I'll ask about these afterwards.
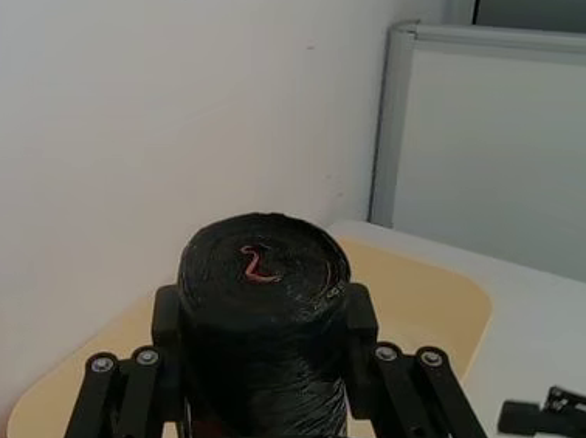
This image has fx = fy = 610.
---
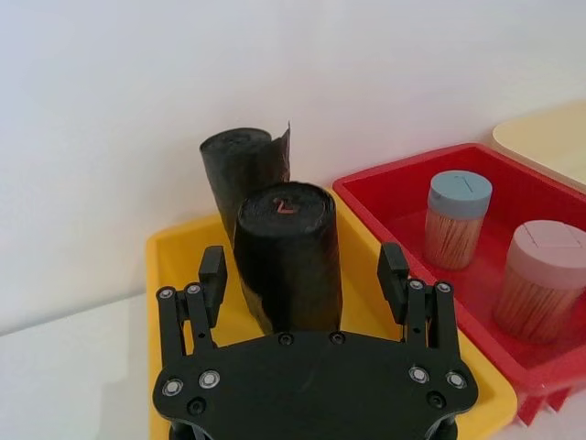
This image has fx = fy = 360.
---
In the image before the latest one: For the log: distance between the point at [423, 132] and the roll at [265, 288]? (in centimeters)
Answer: 83.1 cm
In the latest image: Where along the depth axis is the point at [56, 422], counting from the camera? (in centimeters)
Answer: 27.4 cm
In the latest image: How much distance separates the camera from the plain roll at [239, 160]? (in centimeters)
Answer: 22.6 cm
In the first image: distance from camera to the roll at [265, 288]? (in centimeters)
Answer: 15.0 cm
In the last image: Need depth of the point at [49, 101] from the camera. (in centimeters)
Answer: 26.3 cm
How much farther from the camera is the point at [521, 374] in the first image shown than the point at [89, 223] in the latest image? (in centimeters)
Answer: 25.8 cm
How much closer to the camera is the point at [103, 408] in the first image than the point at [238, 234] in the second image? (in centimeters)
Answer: 3.1 cm
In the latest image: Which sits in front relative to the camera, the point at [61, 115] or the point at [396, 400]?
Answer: The point at [396, 400]
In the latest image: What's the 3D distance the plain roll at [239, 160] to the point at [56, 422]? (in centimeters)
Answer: 24.7 cm
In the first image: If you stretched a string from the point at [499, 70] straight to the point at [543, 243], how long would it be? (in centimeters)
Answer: 26.0 cm
